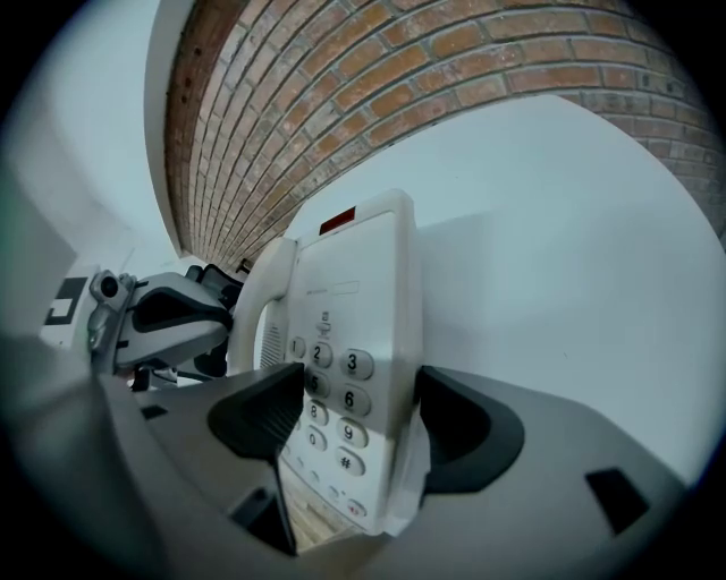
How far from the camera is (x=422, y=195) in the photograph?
0.22 metres

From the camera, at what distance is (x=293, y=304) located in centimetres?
13.3

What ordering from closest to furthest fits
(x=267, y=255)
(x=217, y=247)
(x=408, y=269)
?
(x=408, y=269)
(x=267, y=255)
(x=217, y=247)

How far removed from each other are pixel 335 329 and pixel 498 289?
0.14 meters

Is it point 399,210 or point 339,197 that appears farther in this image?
point 339,197

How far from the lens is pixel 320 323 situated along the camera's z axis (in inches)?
3.88

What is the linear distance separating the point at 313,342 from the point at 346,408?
0.137 feet

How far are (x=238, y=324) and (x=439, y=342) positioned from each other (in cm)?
17.4

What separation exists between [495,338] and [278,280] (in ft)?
0.61

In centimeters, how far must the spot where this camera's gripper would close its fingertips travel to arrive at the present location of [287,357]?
4.4

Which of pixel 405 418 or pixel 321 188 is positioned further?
pixel 321 188

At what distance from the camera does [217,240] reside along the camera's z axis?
118.2cm

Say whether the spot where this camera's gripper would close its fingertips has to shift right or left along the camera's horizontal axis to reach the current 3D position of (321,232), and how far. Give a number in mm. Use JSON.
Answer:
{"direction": "left", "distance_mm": 21}

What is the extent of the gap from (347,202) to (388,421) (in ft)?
1.29

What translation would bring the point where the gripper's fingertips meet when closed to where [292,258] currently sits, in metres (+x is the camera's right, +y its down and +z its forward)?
(-0.056, -0.077, 0.043)

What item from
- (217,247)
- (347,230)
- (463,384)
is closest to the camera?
(463,384)

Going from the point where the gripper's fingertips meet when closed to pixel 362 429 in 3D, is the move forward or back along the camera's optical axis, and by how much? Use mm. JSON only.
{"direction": "back", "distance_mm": 39}

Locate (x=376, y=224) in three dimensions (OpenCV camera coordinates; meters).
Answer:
(0.008, -0.033, 0.091)

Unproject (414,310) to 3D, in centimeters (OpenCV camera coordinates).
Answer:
(2.4, 1.2, 7.5)

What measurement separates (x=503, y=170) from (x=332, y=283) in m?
0.23

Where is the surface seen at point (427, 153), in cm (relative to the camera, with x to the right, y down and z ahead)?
(12.3, -24.5, 26.1)

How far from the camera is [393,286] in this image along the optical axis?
0.251 ft

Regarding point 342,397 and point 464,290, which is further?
point 464,290

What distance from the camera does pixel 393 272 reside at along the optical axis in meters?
0.08

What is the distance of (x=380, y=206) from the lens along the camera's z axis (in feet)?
0.30

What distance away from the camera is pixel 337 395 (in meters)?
0.08

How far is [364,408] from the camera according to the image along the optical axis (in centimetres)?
6.9
